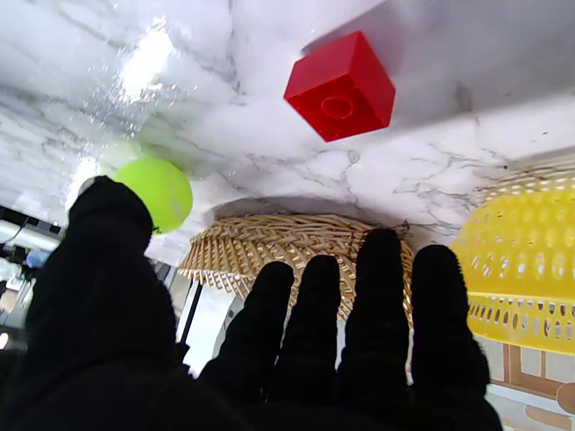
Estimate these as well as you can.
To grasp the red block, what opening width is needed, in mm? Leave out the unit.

36

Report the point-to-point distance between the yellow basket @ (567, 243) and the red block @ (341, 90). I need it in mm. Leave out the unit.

120

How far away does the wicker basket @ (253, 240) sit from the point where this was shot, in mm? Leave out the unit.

291

